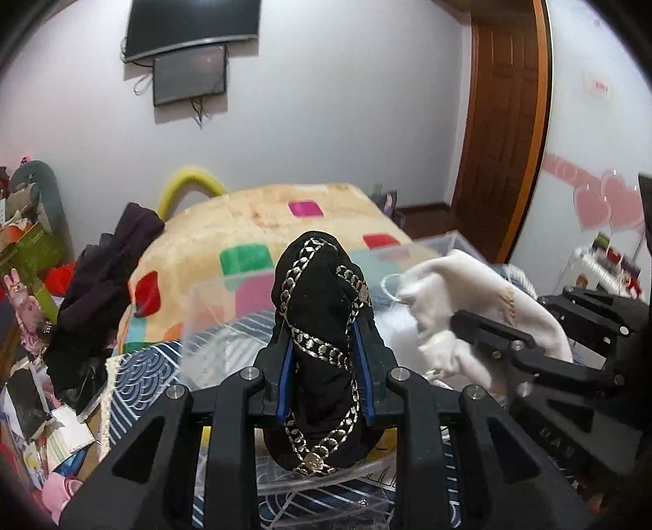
The actual distance between point (241, 264) and point (501, 93) is close to 2.132 meters.
In camera coordinates, point (492, 339) has a depth of 0.102 meters.
Of point (276, 395) and point (501, 93), nearest the camera position is point (276, 395).
As the crow flies, point (446, 251) to point (174, 364) is 0.294 meters.
